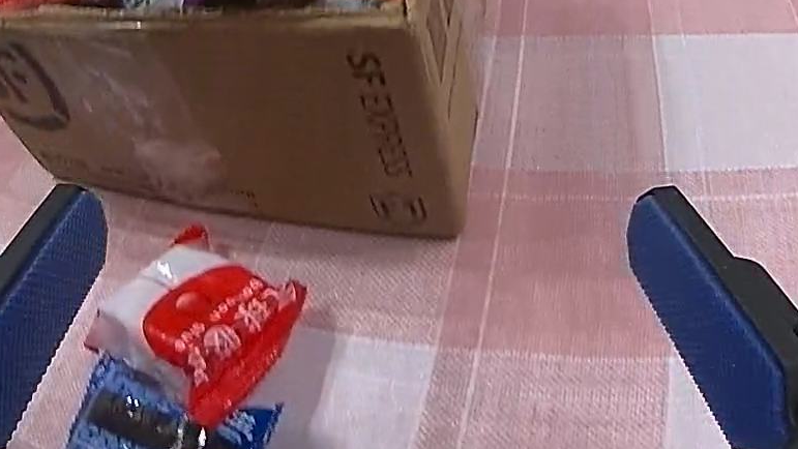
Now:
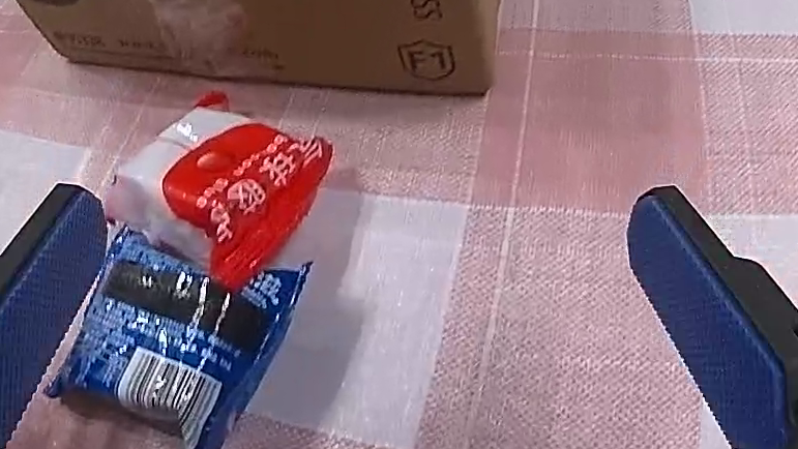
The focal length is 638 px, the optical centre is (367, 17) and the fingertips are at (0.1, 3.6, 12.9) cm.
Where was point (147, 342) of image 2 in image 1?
out of view
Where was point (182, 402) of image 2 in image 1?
out of view
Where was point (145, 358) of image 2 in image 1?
out of view
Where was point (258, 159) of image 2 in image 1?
[234, 304]
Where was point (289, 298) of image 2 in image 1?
[262, 436]
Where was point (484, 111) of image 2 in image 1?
[455, 254]
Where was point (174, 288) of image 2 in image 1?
[154, 422]
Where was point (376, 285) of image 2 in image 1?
[346, 421]
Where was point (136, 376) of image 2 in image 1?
out of view
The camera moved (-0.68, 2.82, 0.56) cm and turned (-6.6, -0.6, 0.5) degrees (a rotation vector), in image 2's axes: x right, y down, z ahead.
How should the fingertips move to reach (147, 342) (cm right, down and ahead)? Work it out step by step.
Match in image 1: out of view, so can't triangulate
Estimated depth ≈ 16.2 cm
Right of the camera ≈ -6.5 cm
Down from the camera ≈ 9.6 cm
From the fingertips = (right, down, depth) - fingertips = (-6.5, 9.6, 16.2) - (0.1, 3.6, 12.9) = (-6.6, 6.0, 3.3) cm
Between the fingers? no
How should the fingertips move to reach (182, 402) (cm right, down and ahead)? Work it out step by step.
Match in image 1: out of view, so can't triangulate
Estimated depth ≈ 14.5 cm
Right of the camera ≈ -5.0 cm
Down from the camera ≈ 10.5 cm
From the fingertips = (right, down, depth) - fingertips = (-5.0, 10.5, 14.5) - (0.1, 3.6, 12.9) = (-5.1, 6.9, 1.6) cm
Between the fingers? no
